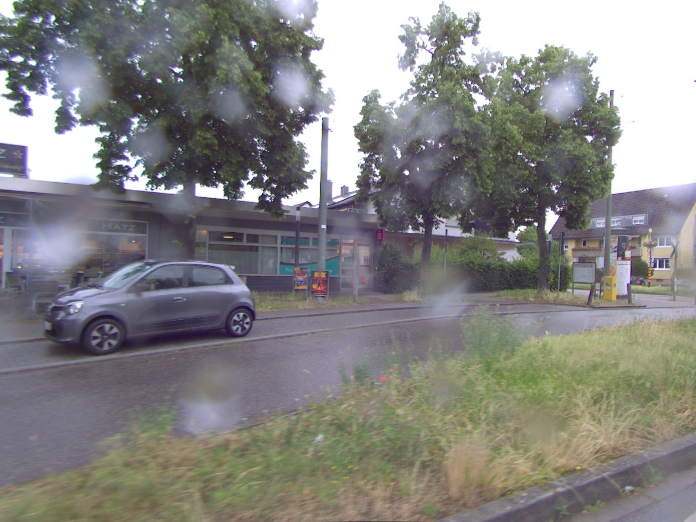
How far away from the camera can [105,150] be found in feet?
46.3

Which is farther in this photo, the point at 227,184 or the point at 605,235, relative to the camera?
the point at 605,235

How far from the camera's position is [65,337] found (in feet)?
23.2

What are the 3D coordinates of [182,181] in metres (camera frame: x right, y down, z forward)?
(-5.10, -2.37, 13.60)

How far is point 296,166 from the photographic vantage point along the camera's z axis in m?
16.5

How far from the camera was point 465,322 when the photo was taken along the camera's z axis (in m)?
5.04

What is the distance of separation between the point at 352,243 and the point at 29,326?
15.6 meters

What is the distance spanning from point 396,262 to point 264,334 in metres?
14.3

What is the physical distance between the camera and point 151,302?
308 inches

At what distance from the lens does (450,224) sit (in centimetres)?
3077

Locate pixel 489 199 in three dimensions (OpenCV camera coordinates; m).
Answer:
(6.77, -2.84, 20.18)

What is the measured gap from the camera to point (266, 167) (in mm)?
14200

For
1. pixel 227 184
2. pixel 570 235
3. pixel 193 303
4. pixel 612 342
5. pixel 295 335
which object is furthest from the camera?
pixel 570 235

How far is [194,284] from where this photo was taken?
843 cm

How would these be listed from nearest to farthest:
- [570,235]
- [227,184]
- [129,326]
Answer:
[129,326] < [227,184] < [570,235]

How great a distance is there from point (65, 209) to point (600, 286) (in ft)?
83.2

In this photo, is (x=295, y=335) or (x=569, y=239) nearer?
(x=295, y=335)

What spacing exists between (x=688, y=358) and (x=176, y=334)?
844 centimetres

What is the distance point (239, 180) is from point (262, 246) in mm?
4898

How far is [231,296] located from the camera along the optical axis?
8833 millimetres

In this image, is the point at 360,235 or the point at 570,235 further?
the point at 570,235

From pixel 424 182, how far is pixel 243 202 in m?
7.81

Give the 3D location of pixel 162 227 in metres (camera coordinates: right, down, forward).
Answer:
(-7.82, -1.35, 18.72)
